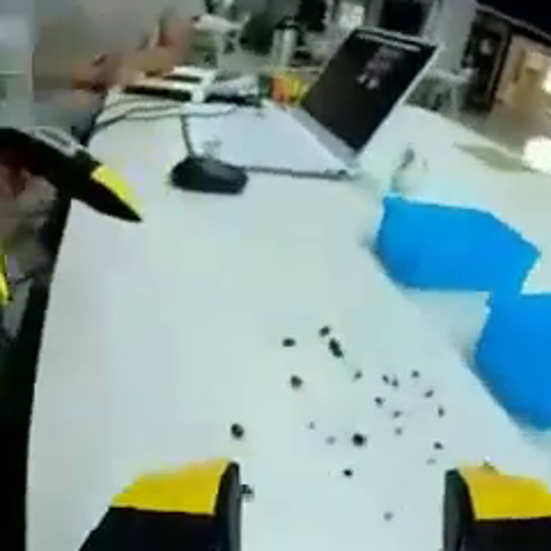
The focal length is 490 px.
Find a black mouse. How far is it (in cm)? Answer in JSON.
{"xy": [198, 173], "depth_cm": 56.7}
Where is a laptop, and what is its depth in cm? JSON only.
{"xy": [315, 138], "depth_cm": 87.0}
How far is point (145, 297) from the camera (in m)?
0.36
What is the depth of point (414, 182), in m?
0.79
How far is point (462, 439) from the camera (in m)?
0.30
